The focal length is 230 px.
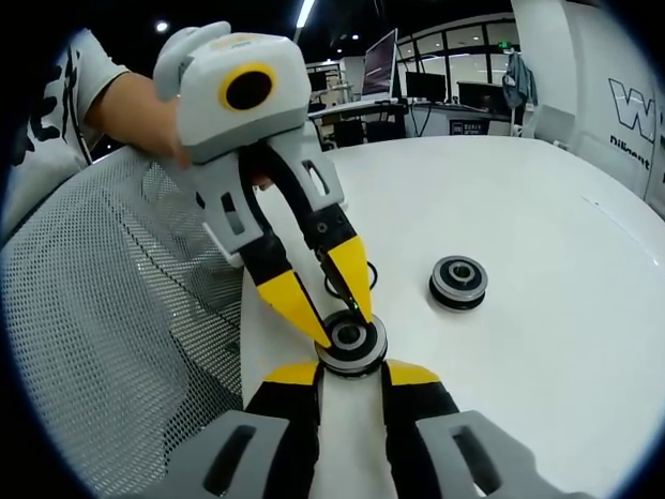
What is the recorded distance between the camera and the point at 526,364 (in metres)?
0.088

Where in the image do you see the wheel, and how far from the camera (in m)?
[350, 342], 0.118 m

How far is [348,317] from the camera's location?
131 mm

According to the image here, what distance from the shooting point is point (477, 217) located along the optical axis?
0.716ft

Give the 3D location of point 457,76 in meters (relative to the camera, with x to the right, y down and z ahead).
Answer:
(2.019, -2.923, 2.502)

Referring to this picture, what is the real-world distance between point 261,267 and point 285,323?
0.065 meters

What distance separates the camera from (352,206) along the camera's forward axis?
282mm

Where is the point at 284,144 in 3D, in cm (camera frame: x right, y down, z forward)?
(-3.0, -6.4, 12.6)

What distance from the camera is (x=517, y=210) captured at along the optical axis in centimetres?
21.6

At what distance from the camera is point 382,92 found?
55.9 centimetres

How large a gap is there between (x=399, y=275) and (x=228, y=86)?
0.172 m

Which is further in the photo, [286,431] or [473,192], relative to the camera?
[473,192]

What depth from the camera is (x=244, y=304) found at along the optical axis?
0.183 meters

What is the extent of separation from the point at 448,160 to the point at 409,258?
317 mm

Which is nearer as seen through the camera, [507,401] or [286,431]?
[286,431]

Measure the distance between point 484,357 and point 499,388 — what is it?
0.078 feet

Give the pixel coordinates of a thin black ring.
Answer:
(375,277)

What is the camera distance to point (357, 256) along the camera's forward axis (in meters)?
0.122

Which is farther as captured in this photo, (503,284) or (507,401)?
(503,284)
